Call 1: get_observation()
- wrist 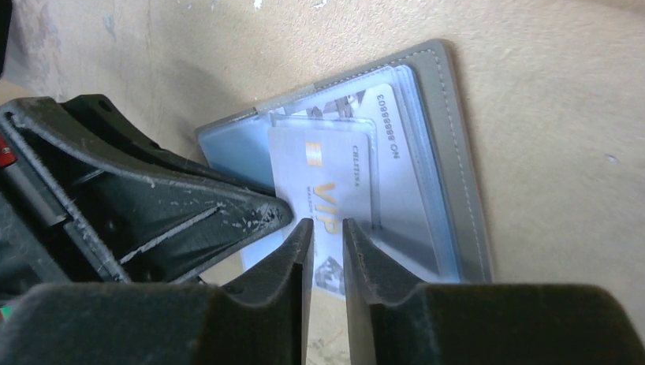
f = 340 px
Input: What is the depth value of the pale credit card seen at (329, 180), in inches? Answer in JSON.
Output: {"value_in": 6.1}
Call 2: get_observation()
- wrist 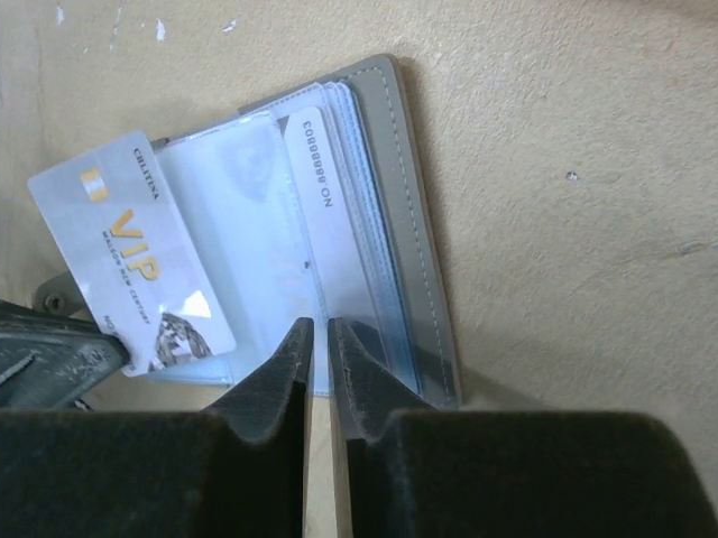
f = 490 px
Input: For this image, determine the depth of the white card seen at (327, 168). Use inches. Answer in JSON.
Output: {"value_in": 5.4}
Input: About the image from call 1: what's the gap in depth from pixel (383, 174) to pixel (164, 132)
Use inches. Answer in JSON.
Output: {"value_in": 4.4}
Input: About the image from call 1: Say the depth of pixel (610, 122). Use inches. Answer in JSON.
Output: {"value_in": 3.8}
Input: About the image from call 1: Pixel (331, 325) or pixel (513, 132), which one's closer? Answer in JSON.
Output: {"value": "pixel (513, 132)"}
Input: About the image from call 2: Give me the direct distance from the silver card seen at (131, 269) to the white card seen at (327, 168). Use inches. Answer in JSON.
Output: {"value_in": 3.5}
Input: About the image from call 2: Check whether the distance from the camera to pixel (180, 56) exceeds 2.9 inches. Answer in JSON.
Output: {"value": true}
